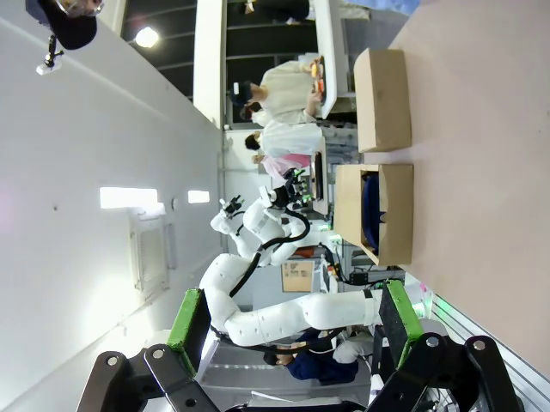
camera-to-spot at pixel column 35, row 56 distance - 1.38 m
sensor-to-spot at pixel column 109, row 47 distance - 2.22 m
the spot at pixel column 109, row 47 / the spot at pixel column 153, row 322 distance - 2.69 m
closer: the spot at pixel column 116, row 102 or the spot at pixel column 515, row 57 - the spot at pixel column 515, row 57
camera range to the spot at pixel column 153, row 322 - 2.93 m
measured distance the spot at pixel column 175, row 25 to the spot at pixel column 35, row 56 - 5.15 m
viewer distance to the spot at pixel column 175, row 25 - 5.55 m
